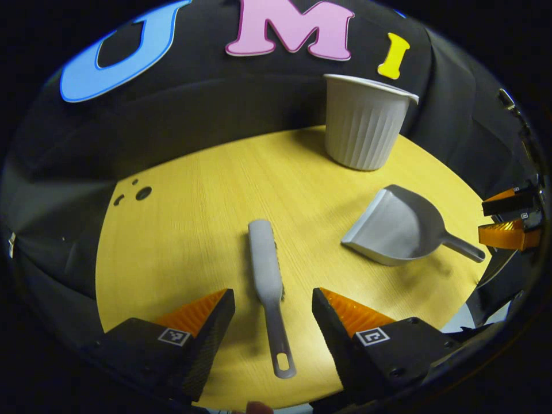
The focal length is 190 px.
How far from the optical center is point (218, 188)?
1.135 ft

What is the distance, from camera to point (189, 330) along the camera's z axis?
0.229 ft

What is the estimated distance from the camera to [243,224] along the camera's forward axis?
288mm

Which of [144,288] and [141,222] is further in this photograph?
[141,222]

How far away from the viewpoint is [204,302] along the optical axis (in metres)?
0.105

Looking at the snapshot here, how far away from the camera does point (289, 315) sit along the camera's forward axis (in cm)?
19.0

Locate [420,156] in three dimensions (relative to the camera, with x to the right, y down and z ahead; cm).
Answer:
(47.8, -19.4, 44.9)

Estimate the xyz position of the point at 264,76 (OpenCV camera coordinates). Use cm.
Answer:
(-2.2, -31.1, 29.2)

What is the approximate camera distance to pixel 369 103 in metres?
0.240

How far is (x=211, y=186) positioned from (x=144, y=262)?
211 millimetres

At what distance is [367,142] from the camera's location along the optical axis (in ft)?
1.019

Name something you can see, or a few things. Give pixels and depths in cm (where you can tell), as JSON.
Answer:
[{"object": "small broom", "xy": [266, 269]}, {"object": "yellow table", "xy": [181, 241], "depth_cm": 26.2}, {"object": "garbage bin", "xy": [362, 123], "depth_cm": 27.9}, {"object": "dustpan", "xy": [400, 227]}]

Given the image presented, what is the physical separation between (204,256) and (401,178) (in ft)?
1.478

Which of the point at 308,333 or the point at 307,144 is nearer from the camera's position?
the point at 308,333

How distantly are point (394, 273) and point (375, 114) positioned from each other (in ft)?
0.986

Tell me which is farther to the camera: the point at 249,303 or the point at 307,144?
the point at 307,144

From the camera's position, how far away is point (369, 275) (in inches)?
8.86

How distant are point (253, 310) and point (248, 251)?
0.315 feet
